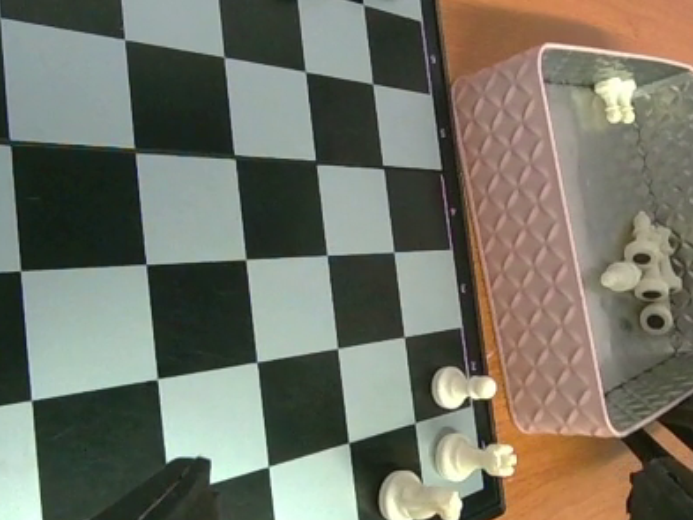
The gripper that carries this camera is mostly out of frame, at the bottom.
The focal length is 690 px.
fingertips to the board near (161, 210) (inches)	5
